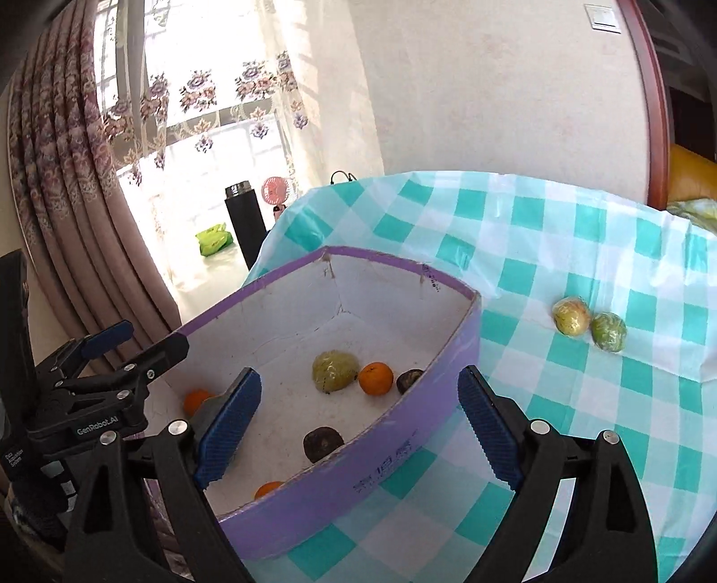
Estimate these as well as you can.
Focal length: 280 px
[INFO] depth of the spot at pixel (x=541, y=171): 63 cm
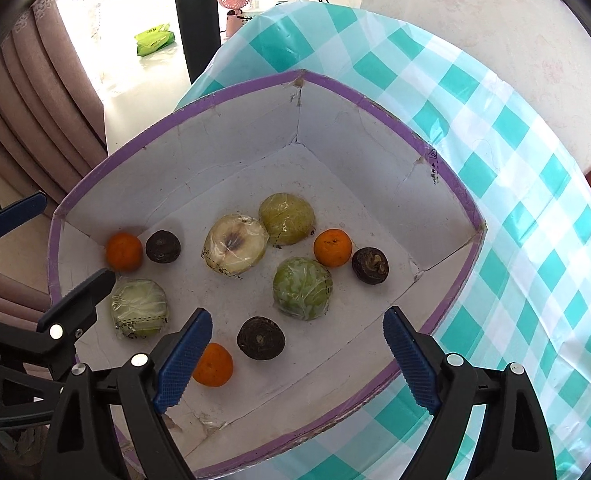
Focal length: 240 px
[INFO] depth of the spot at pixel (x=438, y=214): 19 cm
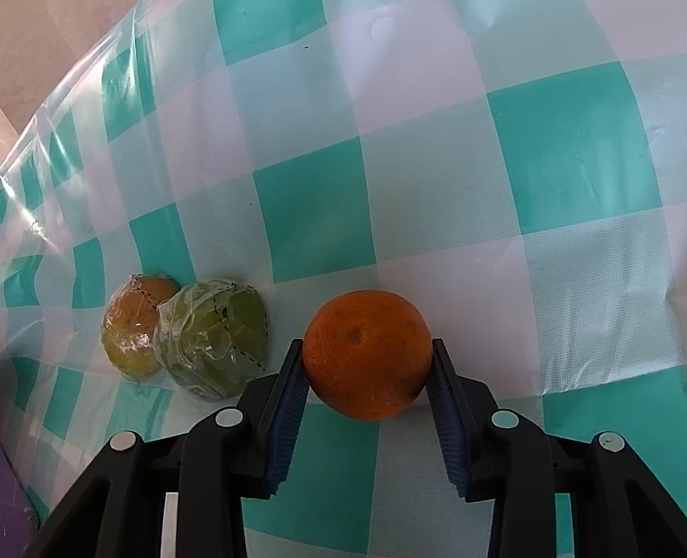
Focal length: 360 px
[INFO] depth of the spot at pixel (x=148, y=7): 15 cm
